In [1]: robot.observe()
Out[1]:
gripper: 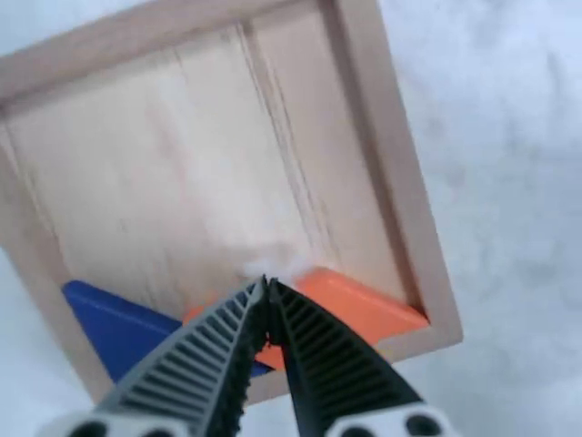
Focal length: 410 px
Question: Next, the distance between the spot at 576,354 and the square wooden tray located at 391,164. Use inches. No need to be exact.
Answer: 3 inches.

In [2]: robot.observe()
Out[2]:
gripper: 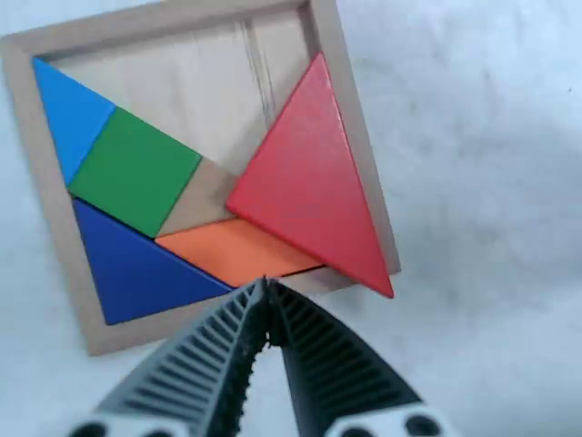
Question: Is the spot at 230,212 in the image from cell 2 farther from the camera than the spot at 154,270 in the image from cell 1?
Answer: Yep.

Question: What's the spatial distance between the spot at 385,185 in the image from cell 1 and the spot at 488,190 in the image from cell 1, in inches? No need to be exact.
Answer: 1 inch.

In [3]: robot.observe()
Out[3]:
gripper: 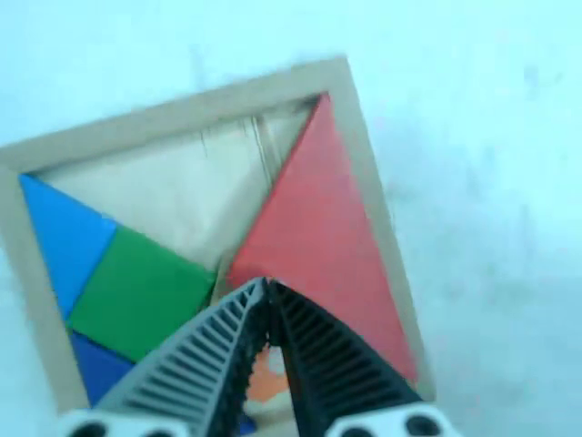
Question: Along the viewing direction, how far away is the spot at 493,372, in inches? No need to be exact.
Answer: 6 inches.

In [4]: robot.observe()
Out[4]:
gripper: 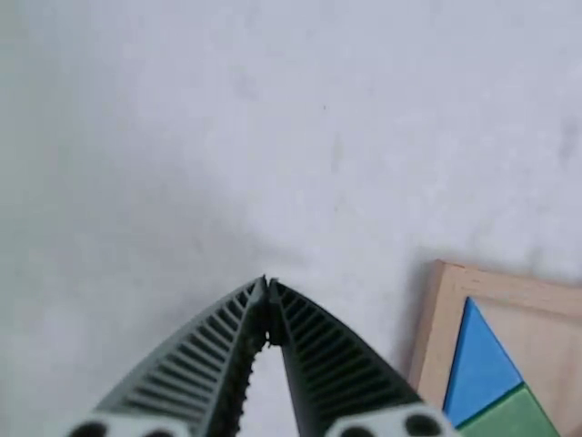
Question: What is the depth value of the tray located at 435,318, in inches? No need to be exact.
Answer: 5 inches.

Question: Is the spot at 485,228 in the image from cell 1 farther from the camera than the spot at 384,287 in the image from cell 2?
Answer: Nope.

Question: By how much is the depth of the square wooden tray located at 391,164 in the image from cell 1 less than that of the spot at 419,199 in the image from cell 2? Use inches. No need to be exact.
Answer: 2 inches.

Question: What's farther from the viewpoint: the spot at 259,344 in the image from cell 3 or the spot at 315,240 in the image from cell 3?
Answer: The spot at 315,240 in the image from cell 3.

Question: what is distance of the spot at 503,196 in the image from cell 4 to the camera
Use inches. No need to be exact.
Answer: 5 inches.

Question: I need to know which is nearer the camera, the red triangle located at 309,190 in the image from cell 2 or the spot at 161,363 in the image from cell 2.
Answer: The spot at 161,363 in the image from cell 2.

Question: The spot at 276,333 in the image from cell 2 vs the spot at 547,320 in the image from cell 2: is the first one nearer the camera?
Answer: Yep.

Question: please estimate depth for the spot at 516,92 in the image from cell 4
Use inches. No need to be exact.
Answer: 5 inches.

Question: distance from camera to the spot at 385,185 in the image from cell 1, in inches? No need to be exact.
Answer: 4 inches.

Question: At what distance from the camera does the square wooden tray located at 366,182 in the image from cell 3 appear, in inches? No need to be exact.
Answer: 5 inches.

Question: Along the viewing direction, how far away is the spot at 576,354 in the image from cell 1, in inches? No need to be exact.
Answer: 5 inches.

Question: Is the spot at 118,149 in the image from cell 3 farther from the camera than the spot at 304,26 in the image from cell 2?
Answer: Nope.

